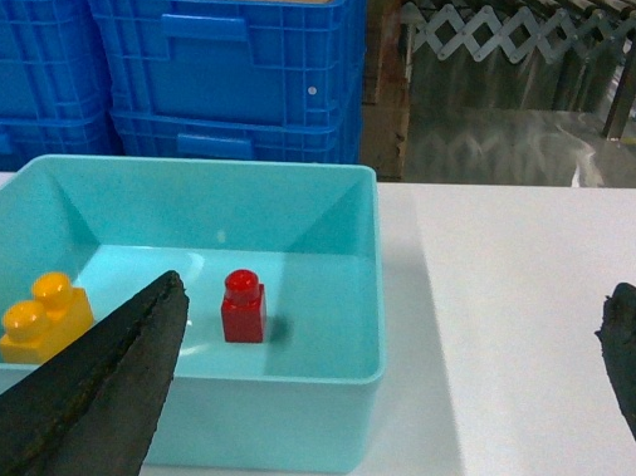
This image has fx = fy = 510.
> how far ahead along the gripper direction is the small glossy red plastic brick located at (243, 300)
about 21.1 cm
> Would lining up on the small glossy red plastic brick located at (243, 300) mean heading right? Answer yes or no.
no
